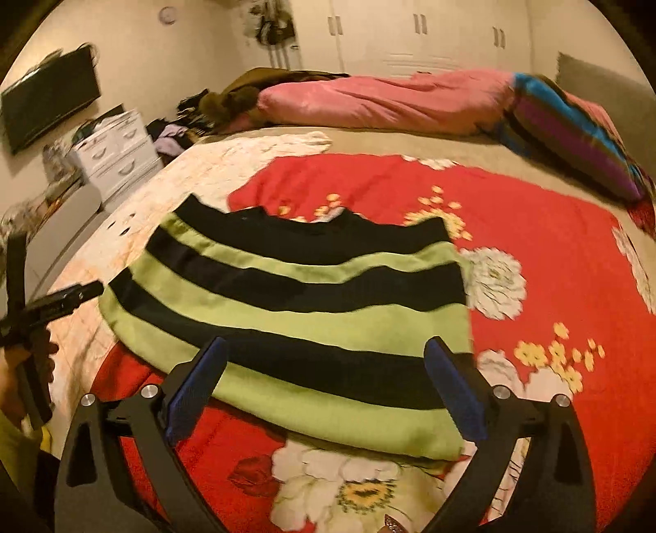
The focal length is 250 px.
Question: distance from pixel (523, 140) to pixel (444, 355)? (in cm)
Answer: 76.0 centimetres

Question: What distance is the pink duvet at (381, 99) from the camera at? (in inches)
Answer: 24.3 inches

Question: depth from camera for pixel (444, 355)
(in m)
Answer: 0.092 metres

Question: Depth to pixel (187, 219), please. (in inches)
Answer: 11.9 inches

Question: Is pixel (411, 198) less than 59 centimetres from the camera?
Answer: Yes

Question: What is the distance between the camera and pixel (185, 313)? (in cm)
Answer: 25.5 centimetres

